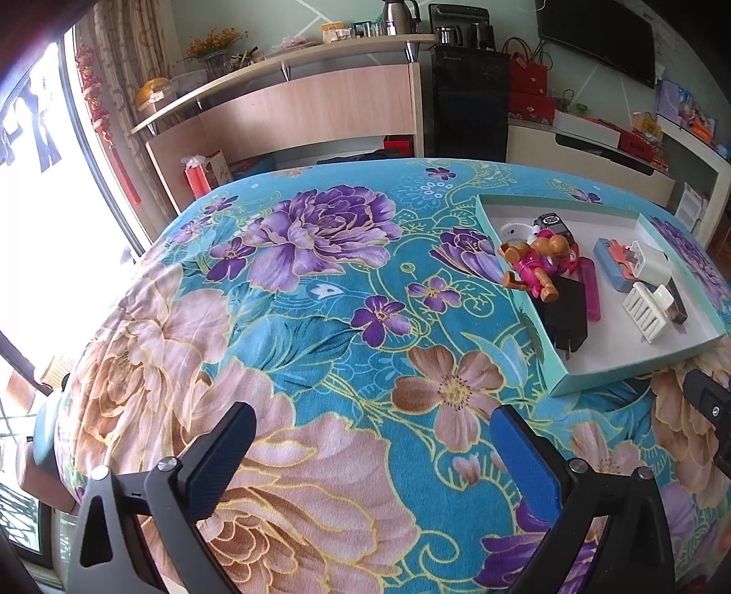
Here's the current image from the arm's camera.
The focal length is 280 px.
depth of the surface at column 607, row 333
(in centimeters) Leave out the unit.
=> 17.9
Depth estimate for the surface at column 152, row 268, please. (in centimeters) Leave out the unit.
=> 29.6
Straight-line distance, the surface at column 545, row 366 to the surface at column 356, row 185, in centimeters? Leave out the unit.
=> 33.8
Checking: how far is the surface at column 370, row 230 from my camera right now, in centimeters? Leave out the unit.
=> 30.0
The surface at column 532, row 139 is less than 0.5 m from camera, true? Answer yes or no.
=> No
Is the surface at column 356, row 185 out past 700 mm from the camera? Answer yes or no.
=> No
